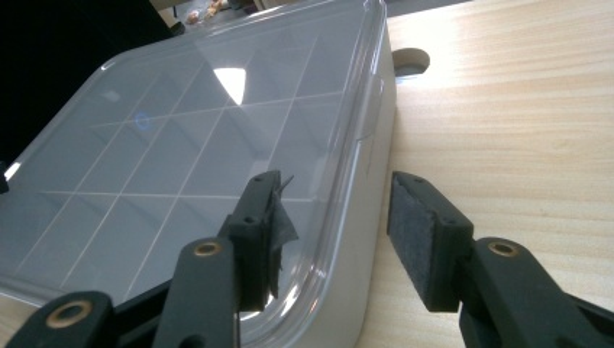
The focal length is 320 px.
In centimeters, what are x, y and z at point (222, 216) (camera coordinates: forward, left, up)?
(17.9, 4.8, -2.4)

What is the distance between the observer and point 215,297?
55 millimetres

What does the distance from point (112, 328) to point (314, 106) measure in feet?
0.559

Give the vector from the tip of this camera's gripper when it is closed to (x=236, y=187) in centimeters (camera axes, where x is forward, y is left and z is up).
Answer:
(7.7, 5.1, -0.2)

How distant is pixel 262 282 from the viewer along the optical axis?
76 mm

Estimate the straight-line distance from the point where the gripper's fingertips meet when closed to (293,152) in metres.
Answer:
0.079

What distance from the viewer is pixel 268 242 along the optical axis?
0.080 meters

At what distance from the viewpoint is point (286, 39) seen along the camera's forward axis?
0.865 feet

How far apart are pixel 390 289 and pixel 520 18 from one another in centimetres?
25.8

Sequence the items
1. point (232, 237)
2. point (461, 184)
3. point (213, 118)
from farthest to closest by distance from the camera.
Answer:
1. point (213, 118)
2. point (461, 184)
3. point (232, 237)

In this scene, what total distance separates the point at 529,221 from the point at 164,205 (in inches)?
8.69

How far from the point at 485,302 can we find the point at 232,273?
5.0 cm

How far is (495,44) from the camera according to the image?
0.860 feet

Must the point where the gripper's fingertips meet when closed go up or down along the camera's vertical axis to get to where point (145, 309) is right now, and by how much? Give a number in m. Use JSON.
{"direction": "down", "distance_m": 0.021}

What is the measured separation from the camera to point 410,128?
9.62 inches

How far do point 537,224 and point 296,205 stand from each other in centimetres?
13.5

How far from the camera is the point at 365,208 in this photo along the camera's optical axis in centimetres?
17.1

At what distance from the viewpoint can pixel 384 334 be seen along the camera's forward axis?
0.558 ft

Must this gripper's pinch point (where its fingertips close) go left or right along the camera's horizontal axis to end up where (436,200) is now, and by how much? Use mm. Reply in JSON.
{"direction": "right", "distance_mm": 26}

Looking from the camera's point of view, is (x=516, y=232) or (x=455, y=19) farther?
(x=455, y=19)

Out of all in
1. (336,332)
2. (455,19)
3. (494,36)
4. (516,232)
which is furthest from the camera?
(455,19)

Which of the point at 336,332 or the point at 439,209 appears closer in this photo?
the point at 439,209

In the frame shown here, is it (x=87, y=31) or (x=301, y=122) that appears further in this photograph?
(x=87, y=31)

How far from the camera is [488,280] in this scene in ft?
0.202

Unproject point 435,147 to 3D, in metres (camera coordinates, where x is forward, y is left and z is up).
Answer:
(0.226, -0.093, 0.019)

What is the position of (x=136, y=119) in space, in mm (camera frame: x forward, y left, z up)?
(285, 154, 49)
